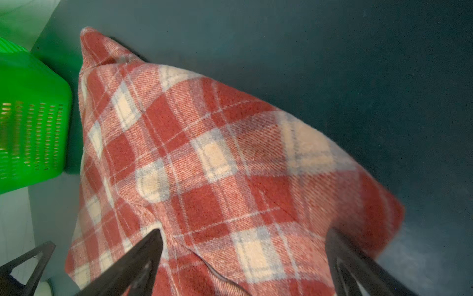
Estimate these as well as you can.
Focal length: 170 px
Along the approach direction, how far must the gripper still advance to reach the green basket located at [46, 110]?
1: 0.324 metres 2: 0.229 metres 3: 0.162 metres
2
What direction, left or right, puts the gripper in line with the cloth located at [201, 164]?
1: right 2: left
2
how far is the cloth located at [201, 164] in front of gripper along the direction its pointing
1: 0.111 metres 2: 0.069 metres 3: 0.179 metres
2
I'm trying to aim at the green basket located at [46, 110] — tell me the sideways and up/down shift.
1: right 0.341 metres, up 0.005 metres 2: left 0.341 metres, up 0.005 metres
2
